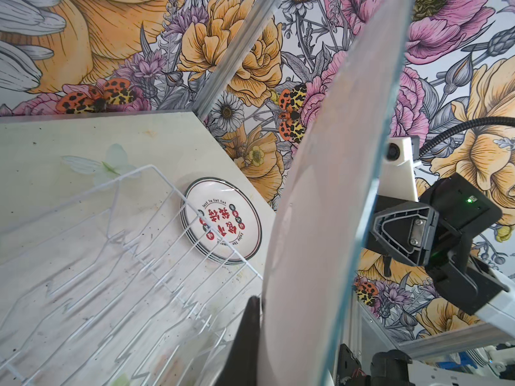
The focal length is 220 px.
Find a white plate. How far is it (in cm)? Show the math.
Pixel: (221, 203)
Edge pixels: (181, 212), (260, 222)
Apparent span = √((260 − 181)² + (222 − 212)²) = 80 px
True span ≈ 18.5 cm
Distance from the camera = focal length × true span / apparent span = 220 × 18.5 / 80 = 50.9 cm
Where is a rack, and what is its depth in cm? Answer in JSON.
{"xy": [103, 302], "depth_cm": 28.9}
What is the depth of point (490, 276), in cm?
30.0
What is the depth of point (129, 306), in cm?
30.5
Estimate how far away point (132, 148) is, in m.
0.459
